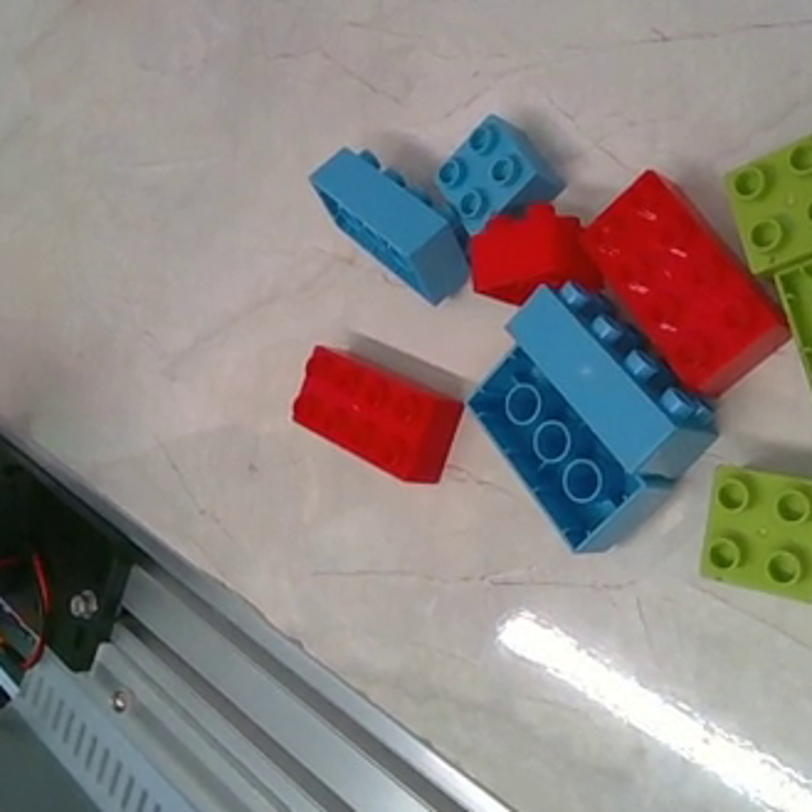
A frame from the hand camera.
Prompt: Is the large blue brick seen at 652,425 farther than 12cm from the gripper's fingertips by straight-line distance?
Response: Yes.

Prompt: Is the small green brick seen at 773,531 positioned on the left of my jaws?
Response: No.

Prompt: Which way, left or right, should the small green brick seen at 773,531 be dragged across the image to reach the long blue brick seen at 593,499?
Response: Left.

